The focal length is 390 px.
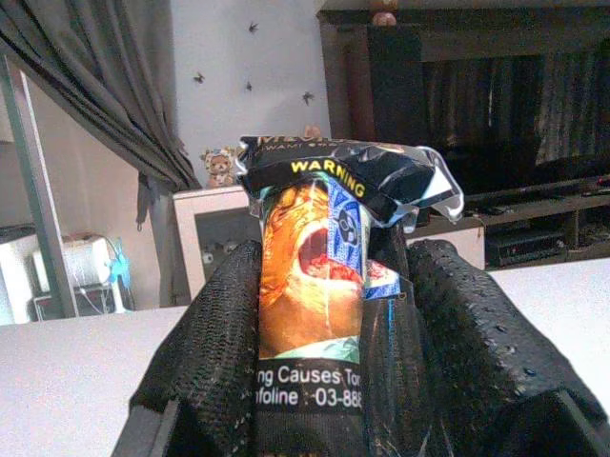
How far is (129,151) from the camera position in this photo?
48.86 inches

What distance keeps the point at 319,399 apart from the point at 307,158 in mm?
50

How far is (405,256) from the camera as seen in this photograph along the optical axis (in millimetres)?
92

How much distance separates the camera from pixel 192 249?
1.14 meters

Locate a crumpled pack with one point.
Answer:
(323, 256)

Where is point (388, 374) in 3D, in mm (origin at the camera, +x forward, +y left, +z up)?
(73, -15, -28)

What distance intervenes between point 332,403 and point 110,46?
4.583 ft

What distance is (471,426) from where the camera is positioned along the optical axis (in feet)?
0.20

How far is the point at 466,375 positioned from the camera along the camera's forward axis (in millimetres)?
64

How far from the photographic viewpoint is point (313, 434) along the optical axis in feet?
0.21

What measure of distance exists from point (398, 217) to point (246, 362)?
0.05m

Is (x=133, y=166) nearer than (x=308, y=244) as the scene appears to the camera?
No

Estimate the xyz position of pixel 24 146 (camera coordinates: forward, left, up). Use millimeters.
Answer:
(1205, 900, 254)

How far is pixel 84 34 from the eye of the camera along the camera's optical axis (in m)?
1.16

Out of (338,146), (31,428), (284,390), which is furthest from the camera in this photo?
(31,428)

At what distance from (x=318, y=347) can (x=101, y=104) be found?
1.36 m

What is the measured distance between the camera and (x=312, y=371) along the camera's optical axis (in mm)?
68

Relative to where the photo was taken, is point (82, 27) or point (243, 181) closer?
point (243, 181)
